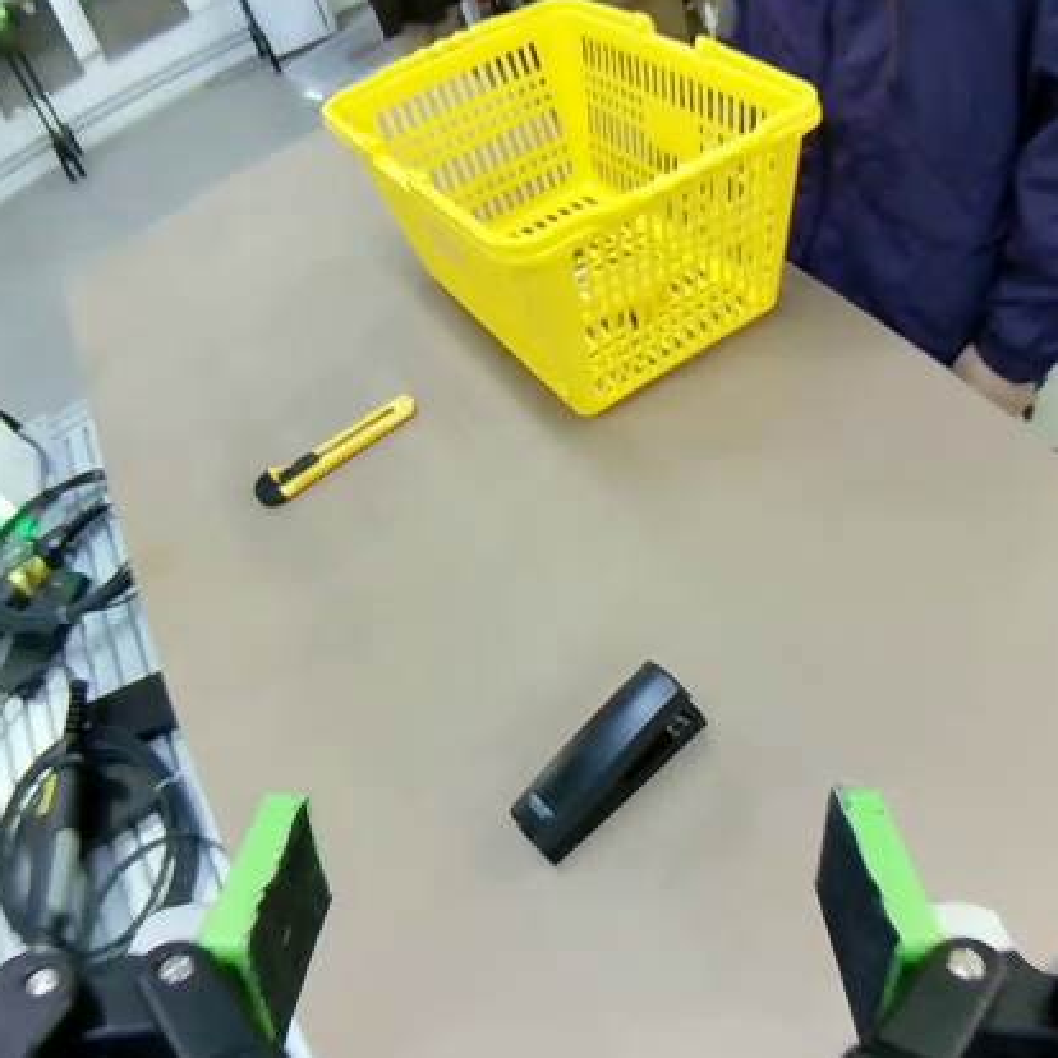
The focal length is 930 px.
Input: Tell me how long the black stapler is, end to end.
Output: Approx. 11.4 cm.
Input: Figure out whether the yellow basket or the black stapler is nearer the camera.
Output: The black stapler.
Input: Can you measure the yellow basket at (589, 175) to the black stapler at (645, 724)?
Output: Approx. 58.6 cm.
